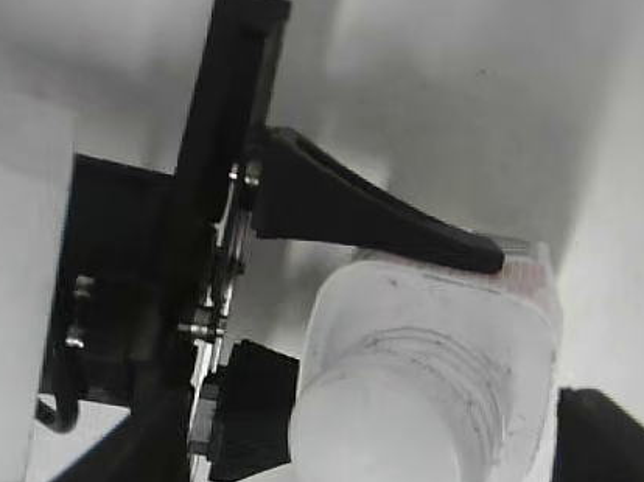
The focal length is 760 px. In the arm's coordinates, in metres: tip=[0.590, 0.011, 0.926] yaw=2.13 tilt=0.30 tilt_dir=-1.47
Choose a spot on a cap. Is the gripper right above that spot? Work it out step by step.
Cap: pixel (386, 448)
Spot straight below the gripper: (406, 382)
Gap right in the image ≈ -0.004 m
Gap up in the image ≈ -0.013 m
Image right, in the arm's axes = (cos(yaw), sin(yaw)) = (cos(2.13), sin(2.13)) = (-0.531, 0.848)
Image up, in the arm's axes = (-sin(yaw), cos(yaw)) = (-0.848, -0.531)
Move = gap right × image right + gap up × image up = -0.004 × (-0.531, 0.848) + (-0.013) × (-0.848, -0.531) = (0.013, 0.004) m
Target = tip + move = (0.590, 0.011) + (0.013, 0.004) = (0.603, 0.015) m
Length of the move = √(0.013² + 0.004²) = 0.014 m
Lined up (within 0.02 m)? 0.014 < 0.02, so yes
